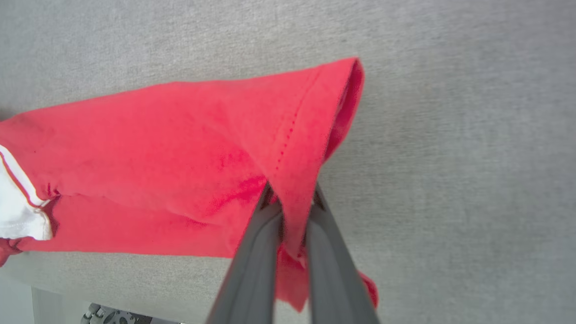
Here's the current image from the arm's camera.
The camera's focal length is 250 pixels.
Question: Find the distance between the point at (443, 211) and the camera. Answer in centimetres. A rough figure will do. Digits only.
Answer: 15

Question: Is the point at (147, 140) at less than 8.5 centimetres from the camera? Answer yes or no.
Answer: No.

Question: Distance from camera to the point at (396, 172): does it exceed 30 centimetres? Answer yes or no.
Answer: No.

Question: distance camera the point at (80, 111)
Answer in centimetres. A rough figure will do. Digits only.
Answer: 21

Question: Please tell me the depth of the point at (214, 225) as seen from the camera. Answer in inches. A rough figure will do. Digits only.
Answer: 8

